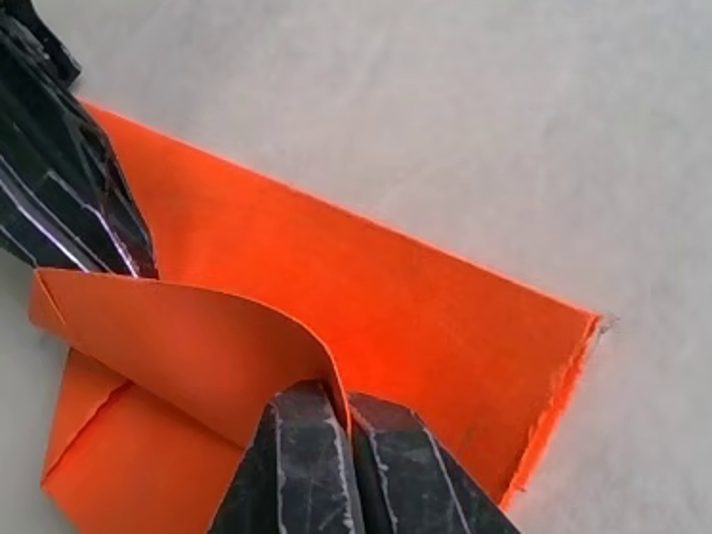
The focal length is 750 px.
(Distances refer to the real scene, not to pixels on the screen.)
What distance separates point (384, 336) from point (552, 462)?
0.101 feet

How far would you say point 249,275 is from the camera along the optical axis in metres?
0.134

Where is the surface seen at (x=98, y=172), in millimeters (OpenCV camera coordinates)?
(-50, -18, 143)

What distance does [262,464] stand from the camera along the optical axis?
73 mm

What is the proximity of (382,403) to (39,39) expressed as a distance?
5.37 inches

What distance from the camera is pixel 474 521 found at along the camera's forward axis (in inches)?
2.75

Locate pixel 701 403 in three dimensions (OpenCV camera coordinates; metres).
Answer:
(0.041, 0.016, 0.091)

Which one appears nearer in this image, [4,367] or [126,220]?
[126,220]

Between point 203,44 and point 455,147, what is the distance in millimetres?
72

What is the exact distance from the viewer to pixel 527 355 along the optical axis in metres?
0.102

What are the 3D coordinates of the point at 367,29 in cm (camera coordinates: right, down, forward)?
(0.2, -4.3, 14.1)

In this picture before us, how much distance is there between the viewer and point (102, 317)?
131 millimetres

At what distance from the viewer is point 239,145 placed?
14.8cm

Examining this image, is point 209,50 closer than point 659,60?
No

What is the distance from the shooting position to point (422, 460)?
0.264 feet

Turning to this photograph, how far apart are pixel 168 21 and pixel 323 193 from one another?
0.073m

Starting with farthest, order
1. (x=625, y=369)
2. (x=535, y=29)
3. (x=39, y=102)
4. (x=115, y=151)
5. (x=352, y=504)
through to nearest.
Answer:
1. (x=115, y=151)
2. (x=39, y=102)
3. (x=535, y=29)
4. (x=625, y=369)
5. (x=352, y=504)

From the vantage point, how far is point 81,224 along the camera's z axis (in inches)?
5.41

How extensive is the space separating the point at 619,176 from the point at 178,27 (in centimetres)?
11.0

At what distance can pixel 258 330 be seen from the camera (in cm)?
11.2

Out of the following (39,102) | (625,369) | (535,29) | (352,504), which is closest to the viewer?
(352,504)

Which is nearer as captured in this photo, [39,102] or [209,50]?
[39,102]
